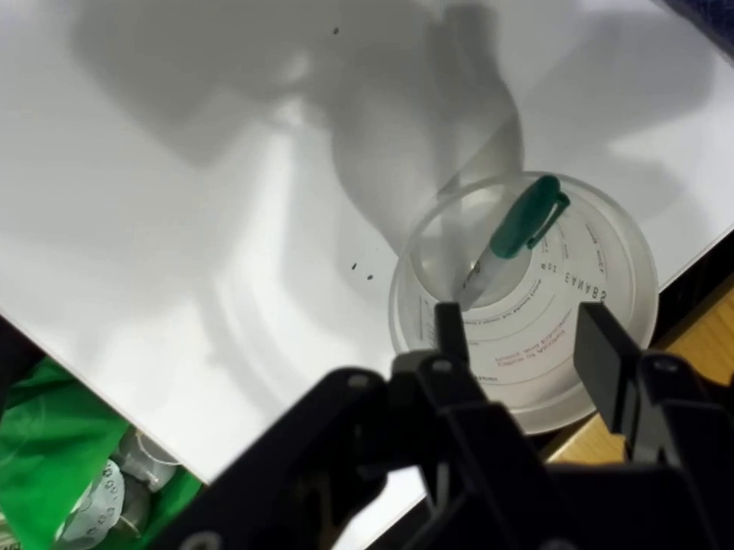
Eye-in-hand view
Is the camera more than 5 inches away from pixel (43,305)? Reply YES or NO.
YES.

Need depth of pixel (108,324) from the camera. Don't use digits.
Twelve inches.

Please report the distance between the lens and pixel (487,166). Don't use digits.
Eleven inches.

